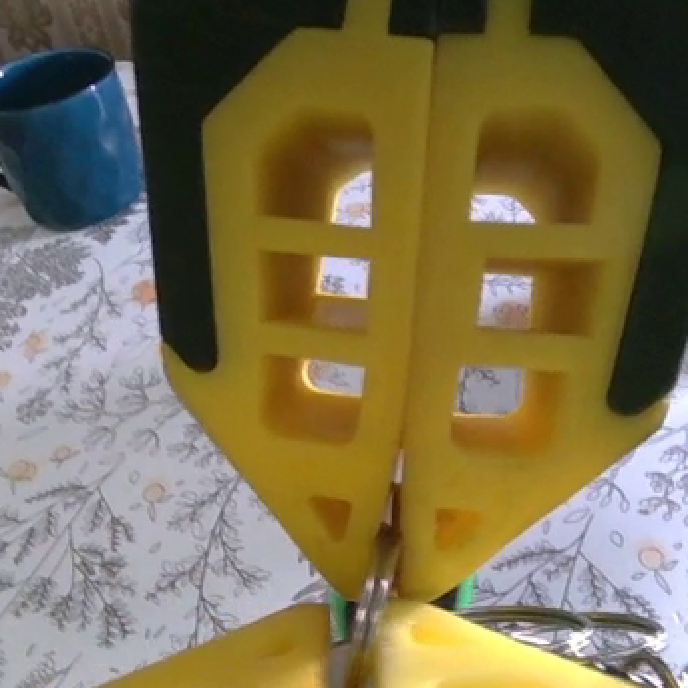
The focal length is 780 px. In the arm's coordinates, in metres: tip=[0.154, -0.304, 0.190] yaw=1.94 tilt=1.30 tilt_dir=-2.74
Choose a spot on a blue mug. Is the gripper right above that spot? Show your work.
Blue mug: pixel (54, 114)
Where the gripper would land: (351, 638)
Error right in the picture ≈ -0.171 m
Error up in the picture ≈ 0.369 m
Picture right, in the arm's axes = (cos(yaw), sin(yaw)) = (cos(1.94), sin(1.94)) = (-0.361, 0.933)
Picture up, in the arm's axes = (-sin(yaw), cos(yaw)) = (-0.933, -0.361)
Move = error right * picture right + error up * picture up = -0.171 * (-0.361, 0.933) + 0.369 * (-0.933, -0.361) = (-0.283, -0.293) m
New position = tip + move = (0.154, -0.304) + (-0.283, -0.293) = (-0.129, -0.597) m
Distance to move = sqrt((-0.283)^2 + (-0.293)^2) = 0.407 m
Lined up (within 0.02 m)? 0.407 >= 0.02, so no
